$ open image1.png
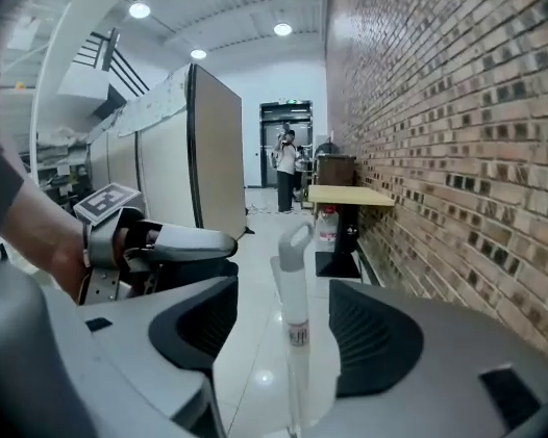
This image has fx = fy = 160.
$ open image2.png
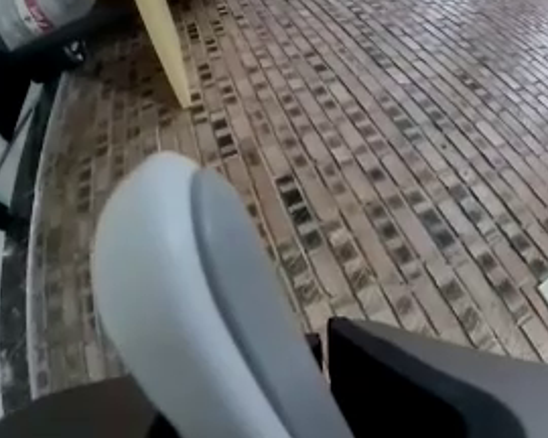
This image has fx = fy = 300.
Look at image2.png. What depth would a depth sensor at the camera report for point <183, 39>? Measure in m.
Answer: About 1.28 meters from the camera.
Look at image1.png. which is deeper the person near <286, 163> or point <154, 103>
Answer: The person near <286, 163>, I'd say.
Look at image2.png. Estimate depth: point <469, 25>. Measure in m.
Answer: Maybe 1.09 meters.
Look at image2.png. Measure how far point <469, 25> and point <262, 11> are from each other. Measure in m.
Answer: It comes to 1.03 meters.
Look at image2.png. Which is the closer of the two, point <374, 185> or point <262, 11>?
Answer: That would be point <374, 185>.
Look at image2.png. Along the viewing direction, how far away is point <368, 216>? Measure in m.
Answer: It's roughly 0.75 meters from the lens.
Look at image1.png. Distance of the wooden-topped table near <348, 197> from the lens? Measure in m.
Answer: That's 1.05 meters.
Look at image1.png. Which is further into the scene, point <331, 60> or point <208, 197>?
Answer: Point <331, 60> is further.
